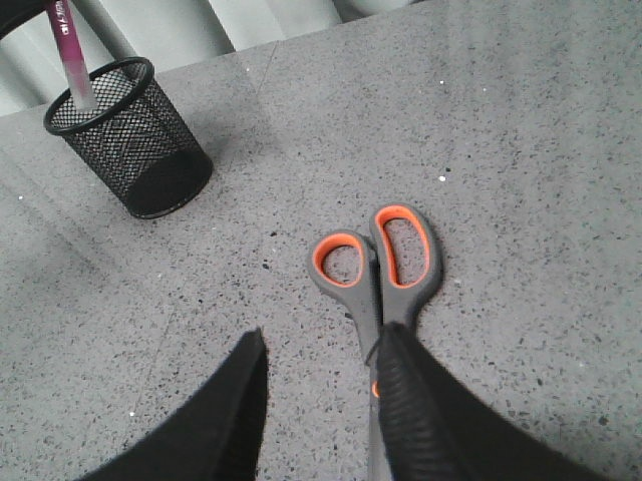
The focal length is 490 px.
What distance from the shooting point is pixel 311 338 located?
272 mm

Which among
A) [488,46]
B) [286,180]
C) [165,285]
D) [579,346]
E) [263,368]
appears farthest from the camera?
[488,46]

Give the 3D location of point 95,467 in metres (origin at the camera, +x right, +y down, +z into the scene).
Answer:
(-0.122, 0.127, 0.265)

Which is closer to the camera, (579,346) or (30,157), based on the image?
(579,346)

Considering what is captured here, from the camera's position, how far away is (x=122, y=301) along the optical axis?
348mm

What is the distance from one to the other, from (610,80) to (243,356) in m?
0.330

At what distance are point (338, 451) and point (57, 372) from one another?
0.205 meters

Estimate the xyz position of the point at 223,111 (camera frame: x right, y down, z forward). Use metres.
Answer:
(-0.100, -0.117, 0.487)

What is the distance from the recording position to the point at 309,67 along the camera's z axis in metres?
0.486

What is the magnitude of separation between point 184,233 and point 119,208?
9.4 cm

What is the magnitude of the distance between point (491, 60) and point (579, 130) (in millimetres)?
112

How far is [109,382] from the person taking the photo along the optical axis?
30.1 centimetres

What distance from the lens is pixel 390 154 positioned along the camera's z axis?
0.354 meters

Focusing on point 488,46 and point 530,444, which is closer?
point 530,444

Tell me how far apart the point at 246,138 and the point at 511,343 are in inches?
11.54

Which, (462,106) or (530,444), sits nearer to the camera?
(530,444)

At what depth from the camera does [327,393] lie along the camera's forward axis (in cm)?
24.7

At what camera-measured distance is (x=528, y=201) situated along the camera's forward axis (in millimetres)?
283

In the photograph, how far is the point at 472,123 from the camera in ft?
1.133

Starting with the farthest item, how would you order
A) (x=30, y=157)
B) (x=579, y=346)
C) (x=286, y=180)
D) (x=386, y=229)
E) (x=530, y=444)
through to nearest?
1. (x=30, y=157)
2. (x=286, y=180)
3. (x=386, y=229)
4. (x=579, y=346)
5. (x=530, y=444)

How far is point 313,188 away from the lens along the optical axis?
359 millimetres

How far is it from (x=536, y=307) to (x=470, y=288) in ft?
0.108

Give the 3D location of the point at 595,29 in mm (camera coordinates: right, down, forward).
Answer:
(201, -149, 368)
